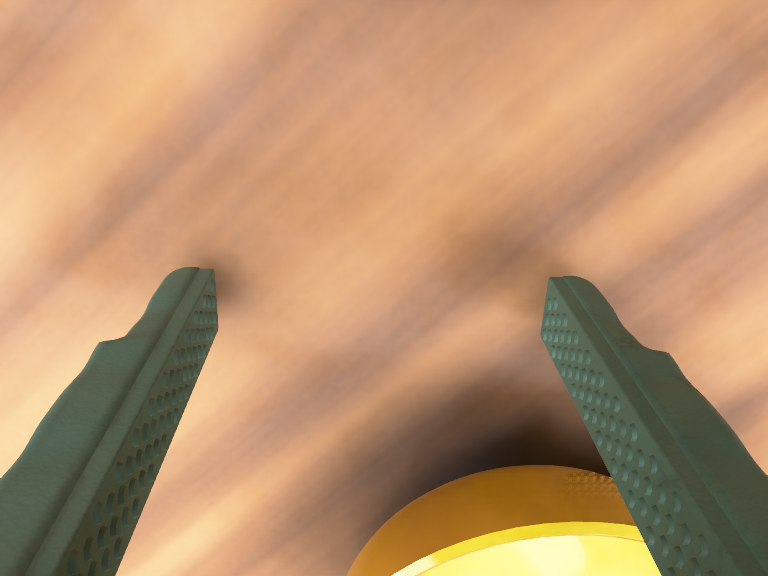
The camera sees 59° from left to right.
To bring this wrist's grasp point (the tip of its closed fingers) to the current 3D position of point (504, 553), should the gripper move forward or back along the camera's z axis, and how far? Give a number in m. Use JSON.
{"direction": "forward", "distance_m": 0.038}

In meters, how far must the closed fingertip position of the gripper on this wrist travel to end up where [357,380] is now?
0.030

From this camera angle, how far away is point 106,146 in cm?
15.8

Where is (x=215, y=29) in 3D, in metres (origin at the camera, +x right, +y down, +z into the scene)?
(-0.037, -0.057, 0.149)

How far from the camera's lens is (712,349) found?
18.8 centimetres

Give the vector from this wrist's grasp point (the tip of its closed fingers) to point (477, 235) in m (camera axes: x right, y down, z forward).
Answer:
(0.024, -0.017, 0.003)

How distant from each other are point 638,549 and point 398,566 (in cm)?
8.6

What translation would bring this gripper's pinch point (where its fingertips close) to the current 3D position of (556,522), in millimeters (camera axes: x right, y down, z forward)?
(38, 47, -23)

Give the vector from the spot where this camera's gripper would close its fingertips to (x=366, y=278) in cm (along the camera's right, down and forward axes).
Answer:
(-0.4, -0.6, 0.7)

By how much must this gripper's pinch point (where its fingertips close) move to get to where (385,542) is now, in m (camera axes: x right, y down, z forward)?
(0.001, 0.059, -0.001)

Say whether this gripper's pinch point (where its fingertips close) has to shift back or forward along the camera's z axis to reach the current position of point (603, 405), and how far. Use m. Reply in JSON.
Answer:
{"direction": "back", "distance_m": 0.042}

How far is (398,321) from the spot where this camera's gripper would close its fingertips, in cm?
1.4

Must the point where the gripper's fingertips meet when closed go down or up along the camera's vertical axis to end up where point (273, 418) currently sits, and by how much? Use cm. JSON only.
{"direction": "down", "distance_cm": 3.3}

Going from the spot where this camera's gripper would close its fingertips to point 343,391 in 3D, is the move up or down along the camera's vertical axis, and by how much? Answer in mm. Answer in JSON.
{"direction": "down", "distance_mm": 25}

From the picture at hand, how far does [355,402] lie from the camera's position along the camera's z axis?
0.190 meters

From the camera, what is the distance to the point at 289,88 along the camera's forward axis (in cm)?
15.5

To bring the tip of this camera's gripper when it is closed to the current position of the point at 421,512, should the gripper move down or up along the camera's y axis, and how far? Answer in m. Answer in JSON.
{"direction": "down", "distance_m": 0.052}

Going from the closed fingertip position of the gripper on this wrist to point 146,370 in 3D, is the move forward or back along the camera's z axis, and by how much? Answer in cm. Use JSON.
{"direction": "back", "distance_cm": 4.9}

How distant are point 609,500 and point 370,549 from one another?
0.061m

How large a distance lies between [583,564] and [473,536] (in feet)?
0.269
